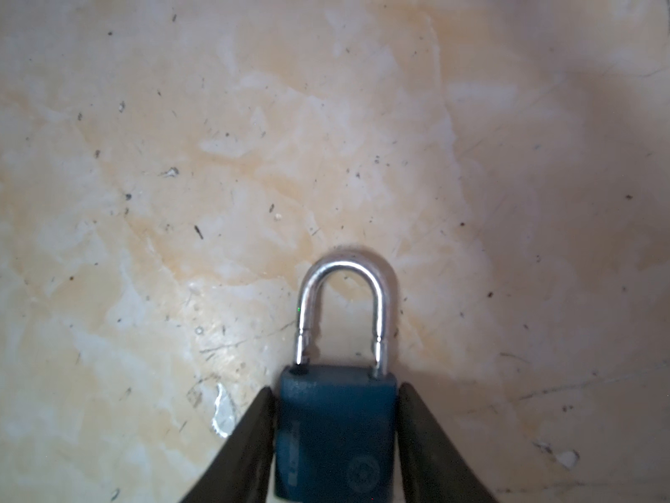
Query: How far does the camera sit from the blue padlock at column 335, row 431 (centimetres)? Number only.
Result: 8.6
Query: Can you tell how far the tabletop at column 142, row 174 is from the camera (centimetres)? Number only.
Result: 10.4
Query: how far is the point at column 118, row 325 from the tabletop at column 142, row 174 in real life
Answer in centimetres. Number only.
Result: 5.3
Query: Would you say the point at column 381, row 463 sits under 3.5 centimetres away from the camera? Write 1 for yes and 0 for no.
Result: 0
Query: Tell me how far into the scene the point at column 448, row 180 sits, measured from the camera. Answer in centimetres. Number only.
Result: 10.2
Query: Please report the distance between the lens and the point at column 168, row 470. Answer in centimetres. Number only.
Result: 10.0
